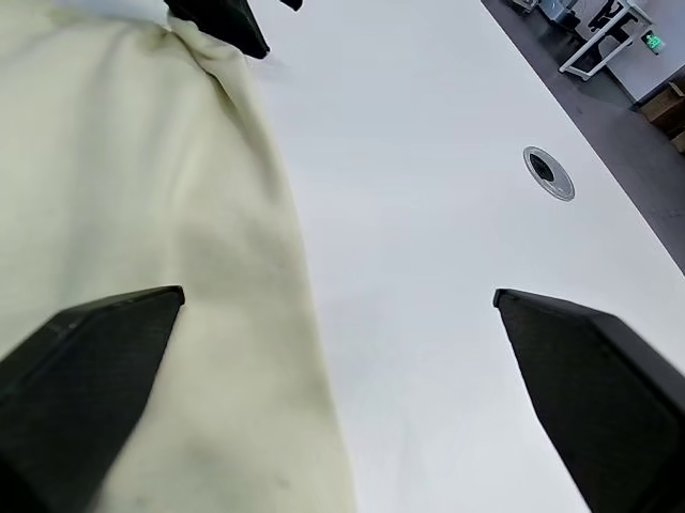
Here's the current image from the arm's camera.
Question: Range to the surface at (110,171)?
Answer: 4.9 inches

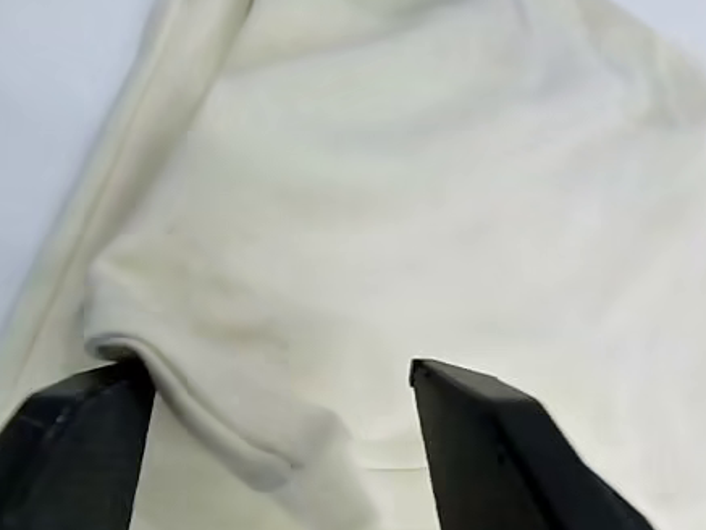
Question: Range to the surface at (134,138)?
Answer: 4.9 inches

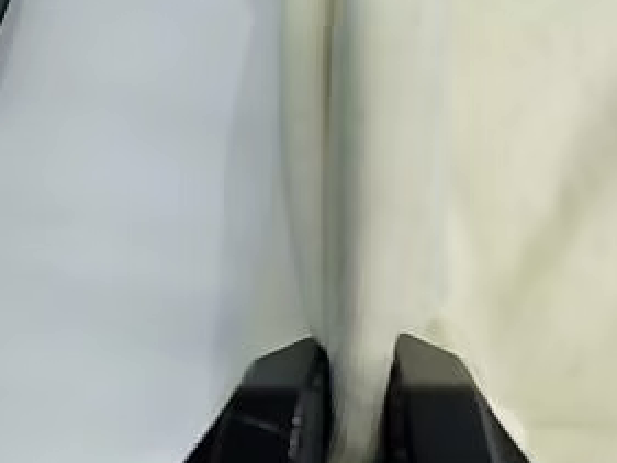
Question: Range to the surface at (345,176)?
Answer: 3.3 inches

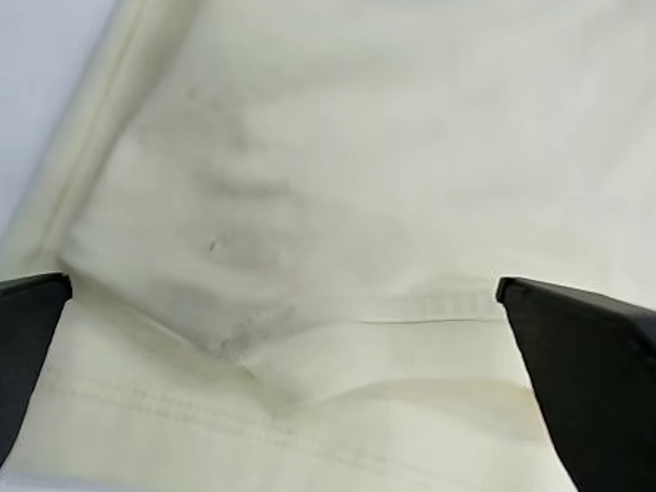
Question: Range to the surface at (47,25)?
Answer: 4.1 inches

